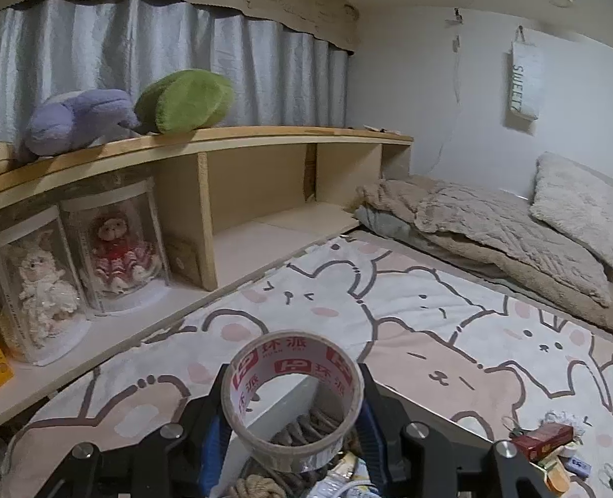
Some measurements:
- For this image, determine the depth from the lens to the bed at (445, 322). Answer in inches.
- Roughly 22 inches.
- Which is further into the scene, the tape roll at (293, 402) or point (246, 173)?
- Point (246, 173).
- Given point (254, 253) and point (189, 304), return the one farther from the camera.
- Point (254, 253).
